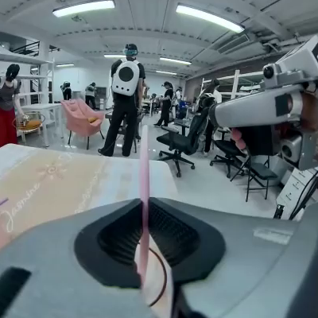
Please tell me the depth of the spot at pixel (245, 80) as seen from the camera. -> ~242.5 centimetres
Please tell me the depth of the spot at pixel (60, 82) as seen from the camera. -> ~366.8 centimetres
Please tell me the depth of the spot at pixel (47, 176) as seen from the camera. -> ~28.6 centimetres
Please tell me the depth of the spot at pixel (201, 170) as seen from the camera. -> ~213.3 centimetres
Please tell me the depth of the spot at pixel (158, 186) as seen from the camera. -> ~37.6 centimetres
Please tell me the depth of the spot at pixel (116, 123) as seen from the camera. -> ~170.9 centimetres
